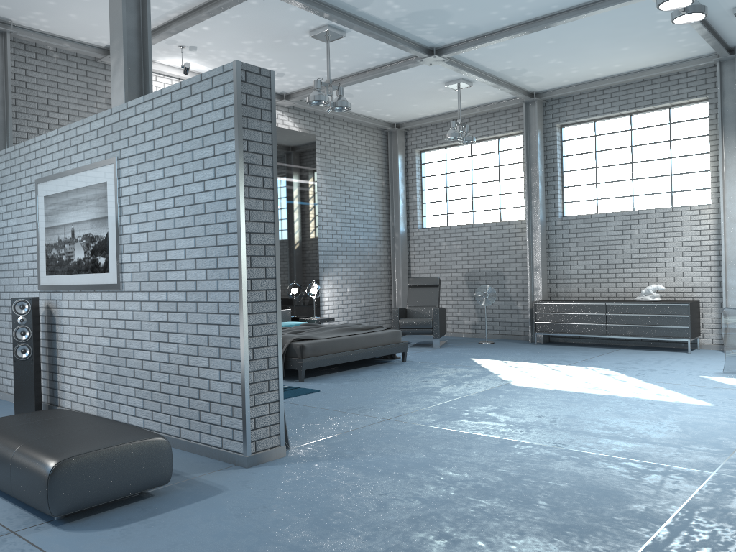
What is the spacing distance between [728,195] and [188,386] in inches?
295

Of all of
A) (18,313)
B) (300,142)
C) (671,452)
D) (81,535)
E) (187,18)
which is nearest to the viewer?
(81,535)

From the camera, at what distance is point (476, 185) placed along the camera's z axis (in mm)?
11417

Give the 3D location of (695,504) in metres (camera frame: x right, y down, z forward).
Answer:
(1.60, 1.12, 3.12)

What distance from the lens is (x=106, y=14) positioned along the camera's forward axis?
22.2ft

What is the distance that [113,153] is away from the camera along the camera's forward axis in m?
4.90

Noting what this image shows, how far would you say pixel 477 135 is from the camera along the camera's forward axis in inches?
440

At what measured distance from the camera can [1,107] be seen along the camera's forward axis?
6844 mm

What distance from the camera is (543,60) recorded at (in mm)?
8606

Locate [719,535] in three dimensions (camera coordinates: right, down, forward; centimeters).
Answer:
(152, 112, 275)

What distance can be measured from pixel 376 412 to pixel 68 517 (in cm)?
272

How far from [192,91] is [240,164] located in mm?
724

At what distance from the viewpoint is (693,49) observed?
833cm

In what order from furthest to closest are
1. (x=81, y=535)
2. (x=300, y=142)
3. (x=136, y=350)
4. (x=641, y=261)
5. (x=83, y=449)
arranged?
(x=300, y=142)
(x=641, y=261)
(x=136, y=350)
(x=83, y=449)
(x=81, y=535)

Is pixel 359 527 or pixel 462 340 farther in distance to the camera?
pixel 462 340

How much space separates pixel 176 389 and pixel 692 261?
7500 mm

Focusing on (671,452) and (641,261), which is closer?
(671,452)

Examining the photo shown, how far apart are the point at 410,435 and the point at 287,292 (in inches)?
224

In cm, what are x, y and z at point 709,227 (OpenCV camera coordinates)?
(471, -67, 880)

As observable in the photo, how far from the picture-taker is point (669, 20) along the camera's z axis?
24.1ft

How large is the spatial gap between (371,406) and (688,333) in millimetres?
5151

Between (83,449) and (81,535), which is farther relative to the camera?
(83,449)

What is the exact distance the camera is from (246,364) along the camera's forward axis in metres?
3.92
